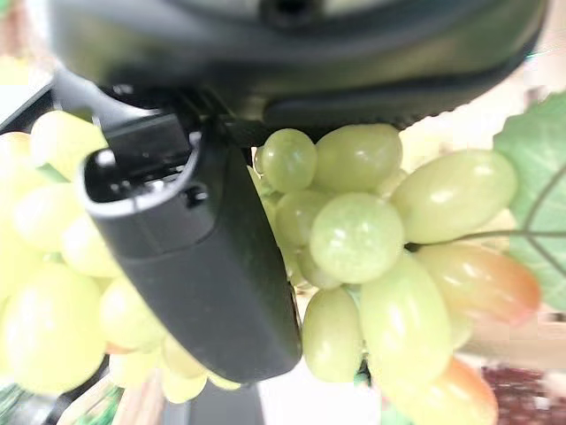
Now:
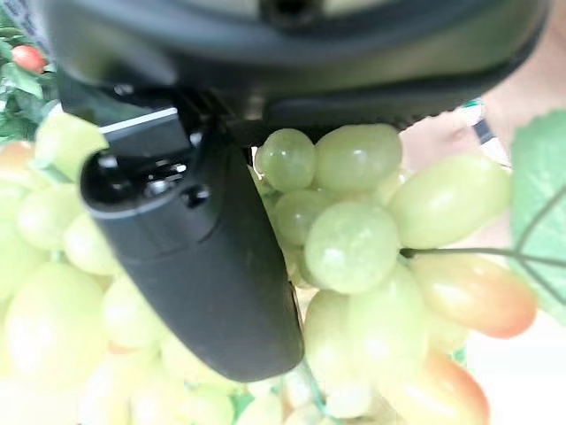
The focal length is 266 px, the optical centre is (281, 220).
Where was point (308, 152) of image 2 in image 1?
moved
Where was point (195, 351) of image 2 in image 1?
on the gripper
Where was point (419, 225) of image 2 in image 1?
moved
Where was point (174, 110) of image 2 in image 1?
moved
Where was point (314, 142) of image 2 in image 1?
moved
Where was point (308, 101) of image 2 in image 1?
on the gripper
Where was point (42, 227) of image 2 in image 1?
moved
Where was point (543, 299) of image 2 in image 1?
on the gripper
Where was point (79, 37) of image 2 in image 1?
on the gripper
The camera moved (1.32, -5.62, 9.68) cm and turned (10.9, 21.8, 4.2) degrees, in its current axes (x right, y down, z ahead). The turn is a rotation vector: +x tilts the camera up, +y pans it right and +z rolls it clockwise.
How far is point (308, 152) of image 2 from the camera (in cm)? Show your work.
Same point in image 1: it moved, so can't triangulate
Depth by eye ≈ 8.3 cm
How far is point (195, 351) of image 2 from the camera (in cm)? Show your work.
Same point in image 1: it moves with the camera, so can't triangulate
Depth by eye ≈ 7.4 cm
